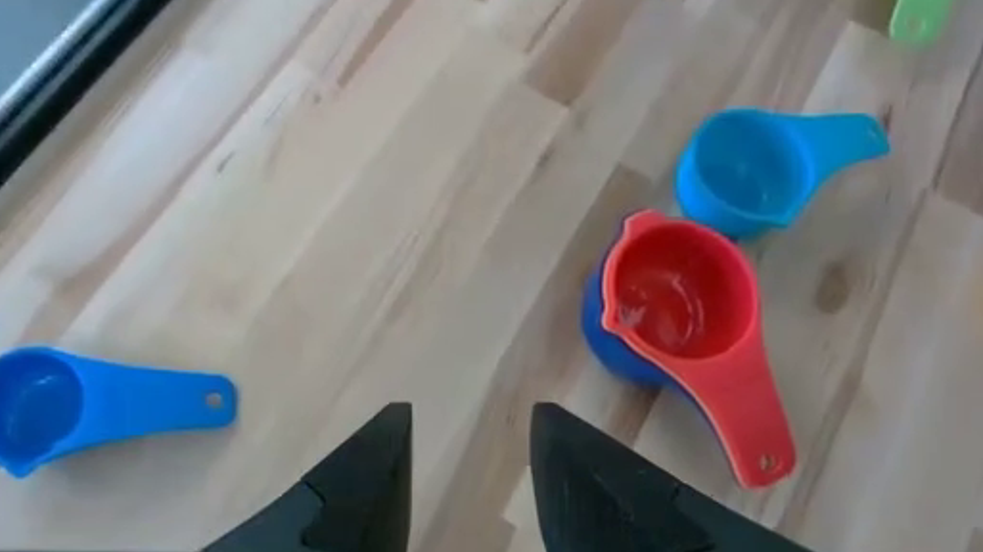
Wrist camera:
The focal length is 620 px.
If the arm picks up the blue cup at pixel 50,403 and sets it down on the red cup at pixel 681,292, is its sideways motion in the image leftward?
no
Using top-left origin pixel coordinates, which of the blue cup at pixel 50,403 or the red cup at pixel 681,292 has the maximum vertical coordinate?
the blue cup
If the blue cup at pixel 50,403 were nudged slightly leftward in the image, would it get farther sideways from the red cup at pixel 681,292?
yes
